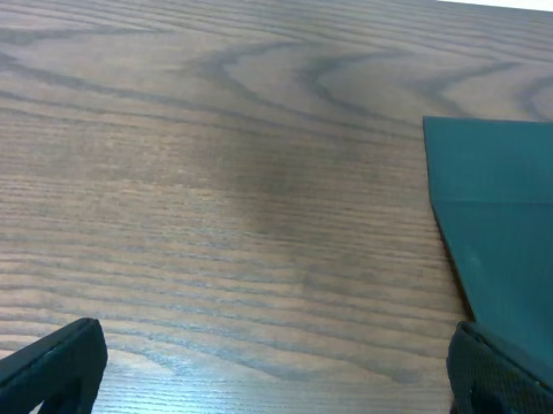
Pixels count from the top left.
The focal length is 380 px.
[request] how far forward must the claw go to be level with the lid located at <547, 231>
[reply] Estimated 19.4 centimetres.
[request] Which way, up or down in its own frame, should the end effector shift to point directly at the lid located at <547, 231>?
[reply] The gripper should go down.
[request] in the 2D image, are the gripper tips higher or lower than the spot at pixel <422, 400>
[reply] The gripper tips are higher in the 2D image.
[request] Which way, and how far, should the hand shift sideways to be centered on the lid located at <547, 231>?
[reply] 22.6 centimetres to the right.
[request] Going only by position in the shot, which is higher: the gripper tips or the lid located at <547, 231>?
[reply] In the shot, the lid located at <547, 231> appears higher than the gripper tips.
